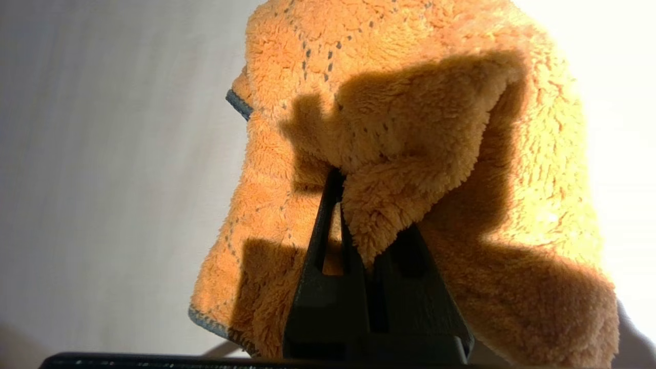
Of the two, pixel (211, 313) and pixel (124, 240), which is closest to the camera?
pixel (211, 313)
Please report the distance between the lens and pixel (111, 199). (Unit: millimeters) Say it as you would aloud.
one hundred sixty-eight millimetres
Compute the depth difference, pixel (104, 238) minus pixel (627, 44). (Unit: millimeters) Say it as you would aloud.
seventy-four millimetres
Quick one: pixel (631, 108) or pixel (146, 152), which is farther out from the camera?
pixel (146, 152)
Tell me how far it is between pixel (211, 313) and pixel (631, 108). (Unit: millimeters) Say it as you would aloud.
one hundred sixty-two millimetres
How long would a straight line from pixel (104, 238) to pixel (627, 44) be? (Unit: millimeters) Say it as you would aloud.
two hundred thirty-one millimetres
